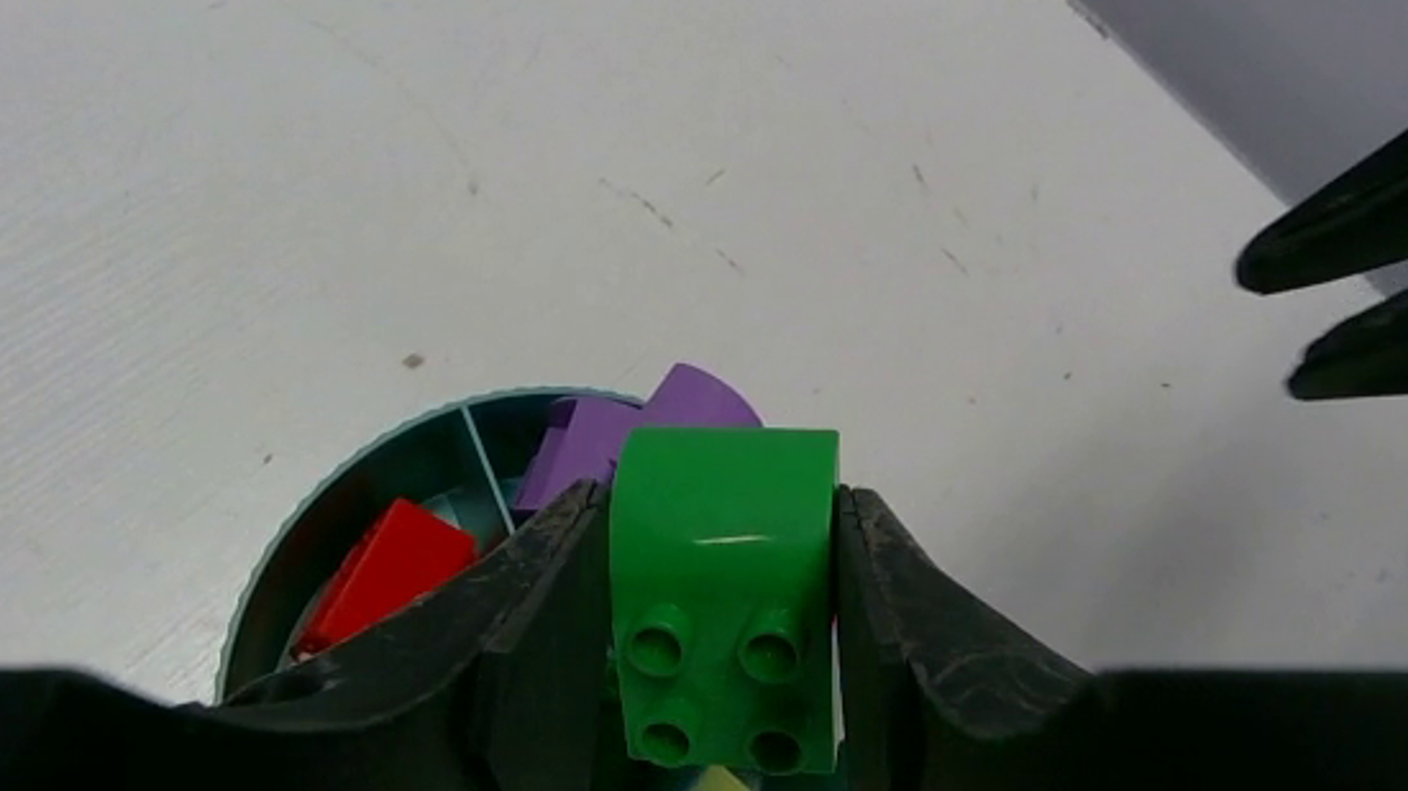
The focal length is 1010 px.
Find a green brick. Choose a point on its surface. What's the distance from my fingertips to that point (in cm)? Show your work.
Where the fingertips would meet: pixel (725, 509), depth ≈ 14.9 cm
Green brick: pixel (723, 643), depth ≈ 14.0 cm
Forward = object depth − fingertip depth = 14.0 − 14.9 = -0.9 cm
Right of the fingertips ≈ 0.0 cm
Down from the fingertips ≈ 1.8 cm
Distance = √(forward² + right² + down²) = √((-0.9)² + 0.0² + 1.8²) = 2.0 cm
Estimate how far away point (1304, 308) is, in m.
0.501
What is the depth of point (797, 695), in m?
0.141
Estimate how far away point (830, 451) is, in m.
0.146
